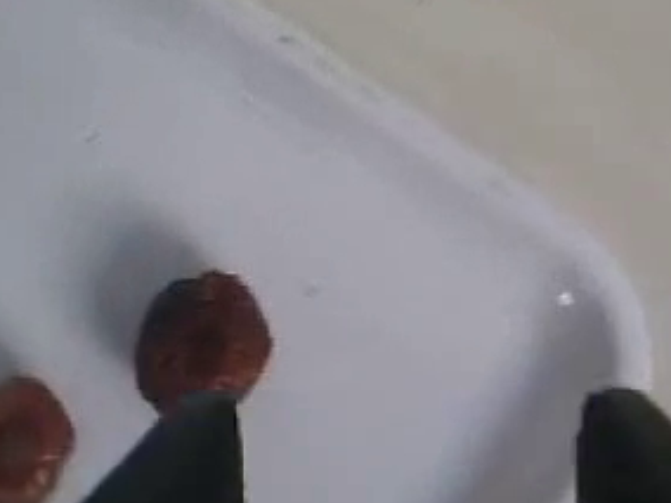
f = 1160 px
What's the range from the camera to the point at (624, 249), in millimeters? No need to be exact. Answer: 228
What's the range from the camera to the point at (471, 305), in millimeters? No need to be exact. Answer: 226
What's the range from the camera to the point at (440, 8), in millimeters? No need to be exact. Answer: 237
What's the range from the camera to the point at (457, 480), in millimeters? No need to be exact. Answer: 221
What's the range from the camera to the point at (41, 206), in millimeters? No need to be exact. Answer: 232
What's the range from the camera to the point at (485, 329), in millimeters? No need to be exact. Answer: 226
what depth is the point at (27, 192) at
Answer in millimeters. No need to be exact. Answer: 233
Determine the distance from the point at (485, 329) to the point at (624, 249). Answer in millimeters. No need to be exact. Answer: 32
